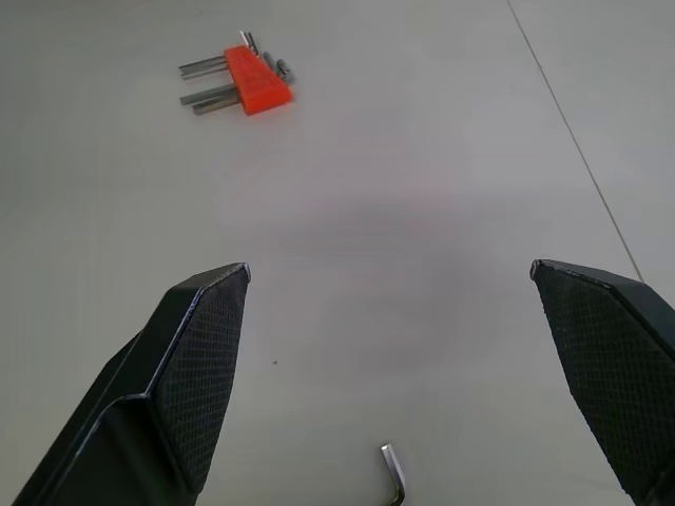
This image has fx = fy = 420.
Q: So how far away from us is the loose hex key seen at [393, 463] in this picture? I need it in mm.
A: 168
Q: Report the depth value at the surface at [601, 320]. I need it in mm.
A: 75
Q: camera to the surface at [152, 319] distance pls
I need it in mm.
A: 69
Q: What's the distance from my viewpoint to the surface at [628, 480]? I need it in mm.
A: 69
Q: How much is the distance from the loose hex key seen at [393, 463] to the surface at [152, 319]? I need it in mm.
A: 136
